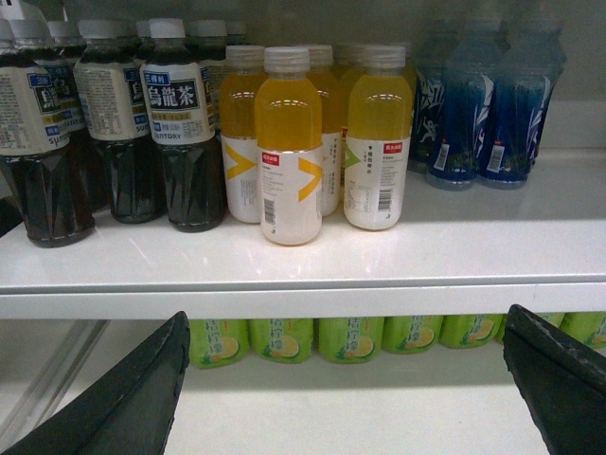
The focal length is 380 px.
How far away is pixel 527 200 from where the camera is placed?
505 millimetres

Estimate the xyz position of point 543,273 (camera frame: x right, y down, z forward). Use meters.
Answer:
(0.223, 0.034, 0.360)

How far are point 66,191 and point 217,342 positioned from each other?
291 millimetres

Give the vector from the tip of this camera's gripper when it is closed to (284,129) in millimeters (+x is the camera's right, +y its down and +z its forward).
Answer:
(-31, -120, 237)

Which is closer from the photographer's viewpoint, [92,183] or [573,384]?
[573,384]

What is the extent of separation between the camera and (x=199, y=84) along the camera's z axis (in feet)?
1.182

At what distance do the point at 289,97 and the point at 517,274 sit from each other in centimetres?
26.9

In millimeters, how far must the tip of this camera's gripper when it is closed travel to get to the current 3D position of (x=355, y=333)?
479

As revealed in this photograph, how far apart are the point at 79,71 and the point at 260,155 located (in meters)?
0.196

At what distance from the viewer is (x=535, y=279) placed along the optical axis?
1.173 feet

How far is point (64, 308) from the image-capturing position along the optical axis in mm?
348

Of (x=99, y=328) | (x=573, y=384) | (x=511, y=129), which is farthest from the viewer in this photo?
(x=99, y=328)

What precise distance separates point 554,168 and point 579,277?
0.327m

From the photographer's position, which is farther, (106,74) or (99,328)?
(99,328)

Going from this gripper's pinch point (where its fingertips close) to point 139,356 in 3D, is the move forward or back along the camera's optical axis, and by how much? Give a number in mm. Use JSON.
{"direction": "back", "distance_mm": 21}

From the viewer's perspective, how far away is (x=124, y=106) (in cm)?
38.0

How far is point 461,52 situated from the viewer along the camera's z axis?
0.492m

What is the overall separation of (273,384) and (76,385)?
299 mm

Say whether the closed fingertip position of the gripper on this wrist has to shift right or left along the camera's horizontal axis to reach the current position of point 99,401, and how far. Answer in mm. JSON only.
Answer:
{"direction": "left", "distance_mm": 47}

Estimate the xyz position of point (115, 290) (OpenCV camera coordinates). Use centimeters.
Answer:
(-17.9, 4.9, 34.8)

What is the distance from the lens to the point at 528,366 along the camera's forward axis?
0.088m

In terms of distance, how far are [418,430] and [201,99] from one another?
48.3 centimetres

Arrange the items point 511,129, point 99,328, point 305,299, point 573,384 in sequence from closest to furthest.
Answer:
point 573,384
point 305,299
point 511,129
point 99,328

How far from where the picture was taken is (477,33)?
48.9cm

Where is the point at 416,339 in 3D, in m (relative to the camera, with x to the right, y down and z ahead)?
(0.167, 0.160, 0.592)

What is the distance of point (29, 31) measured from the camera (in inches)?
14.65
